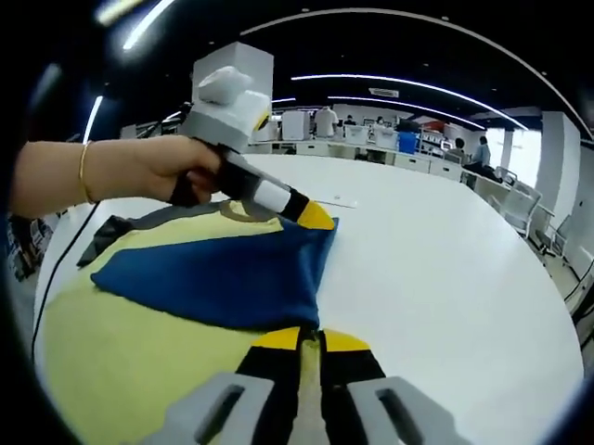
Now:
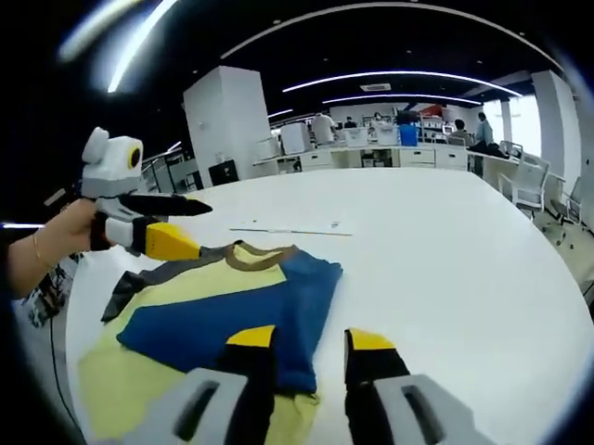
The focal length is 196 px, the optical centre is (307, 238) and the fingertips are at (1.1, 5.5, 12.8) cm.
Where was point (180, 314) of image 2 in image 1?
[165, 257]
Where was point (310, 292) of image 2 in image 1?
[310, 244]
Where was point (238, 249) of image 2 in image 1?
[234, 204]
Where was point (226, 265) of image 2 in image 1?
[221, 216]
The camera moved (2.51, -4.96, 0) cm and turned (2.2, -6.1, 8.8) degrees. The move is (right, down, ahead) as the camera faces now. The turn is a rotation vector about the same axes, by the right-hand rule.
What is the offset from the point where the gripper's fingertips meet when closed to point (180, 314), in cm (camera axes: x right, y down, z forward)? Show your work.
In image 1: (165, 257)
Lens distortion: too large to triangulate
Depth by eye ~ 20.9 cm
Right of the camera ~ -17.0 cm
Down from the camera ~ 10.3 cm
From the fingertips = (right, down, depth) - fingertips = (-17.0, 10.3, 20.9) - (1.1, 5.5, 12.8) = (-18.1, 4.8, 8.1) cm
Between the fingers? no
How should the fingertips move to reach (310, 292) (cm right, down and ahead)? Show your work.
In image 1: (310, 244)
Lens distortion: small
Corrected for the turn = (310, 244) rotated by (-2.2, 6.1, -8.8) degrees = (332, 249)
Disparity in y = 249 - 292 = -43 px
Pixels from centre = 249 - 238 = 11 px
Depth = (focal length * move down - pixels from centre * move ahead) / disparity = (196 * (-4.96) - 11 * 0) / (-43) = (-972.16 - 0) / (-43) = -972.16 / (-43) = 22.6 cm
Right of the camera ~ 0.4 cm
Down from the camera ~ 6.4 cm
From the fingertips = (right, down, depth) - fingertips = (0.4, 6.4, 22.6) - (1.1, 5.5, 12.8) = (-0.7, 0.9, 9.8) cm
Between the fingers? no
